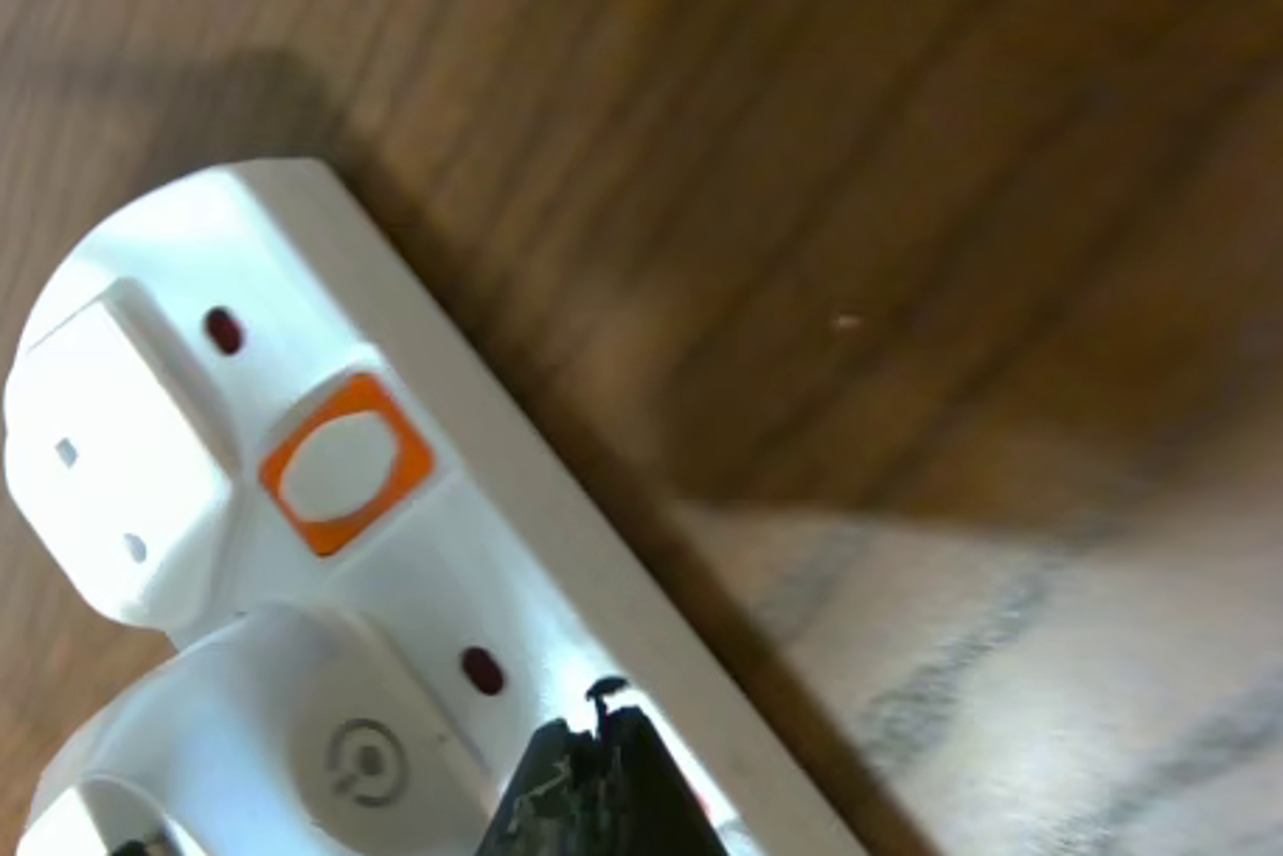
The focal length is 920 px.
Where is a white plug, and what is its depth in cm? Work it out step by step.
Location: (116, 464)
Endpoints: (46, 338), (198, 613)
Size in pixels = √((198 − 46)² + (613 − 338)²) = 314 px
Real size ≈ 4.5 cm
Depth = focal length × real size / size in pixels = 920 × 4.5 / 314 = 13.2 cm
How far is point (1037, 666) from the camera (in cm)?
10.4
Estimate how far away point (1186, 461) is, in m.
0.090
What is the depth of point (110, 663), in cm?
20.6
